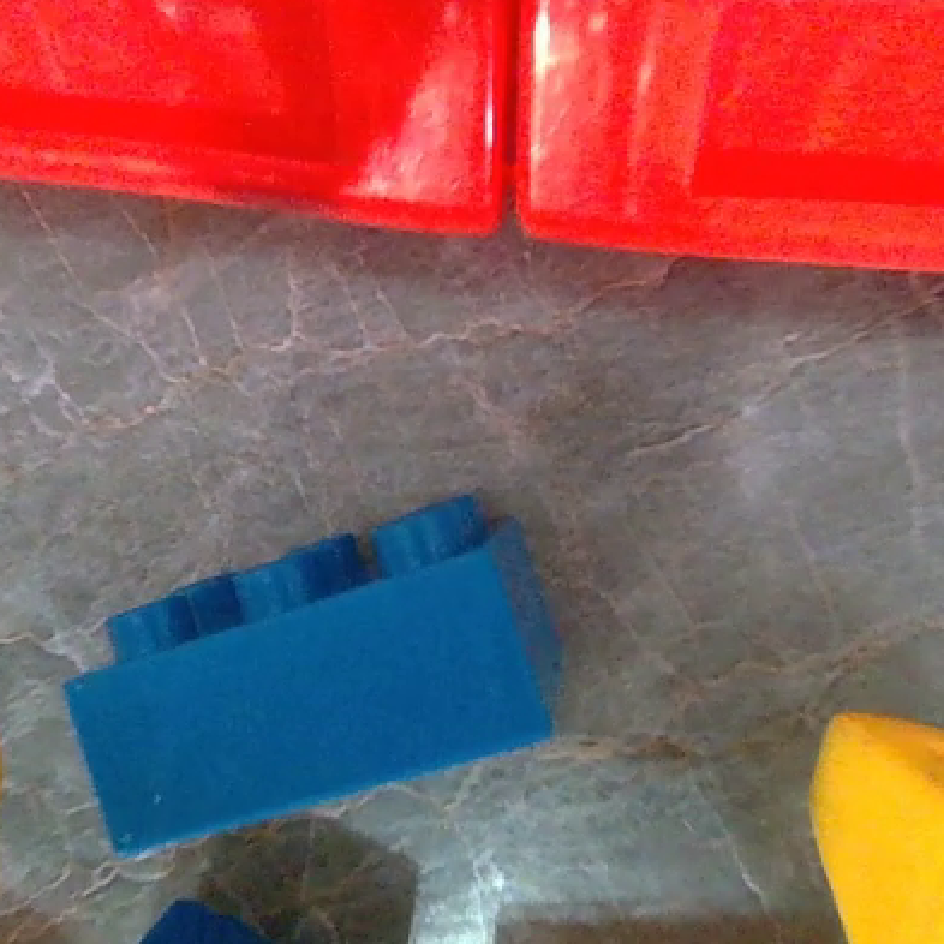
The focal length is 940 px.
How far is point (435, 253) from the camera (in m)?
0.122
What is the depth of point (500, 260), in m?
0.120
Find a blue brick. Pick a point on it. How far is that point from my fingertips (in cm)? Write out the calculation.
Where the fingertips would meet: pixel (409, 760), depth ≈ 9.3 cm
Blue brick: pixel (313, 680), depth ≈ 9.3 cm
Ahead = object depth − fingertip depth = 9.3 − 9.3 = 0.0 cm
Right of the fingertips ≈ -1.0 cm
Down from the fingertips ≈ -0.8 cm
Straight-line distance = √(ahead² + right² + down²) = √(0.0² + (-1.0)² + (-0.8)²) = 1.3 cm
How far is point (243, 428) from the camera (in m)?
0.127
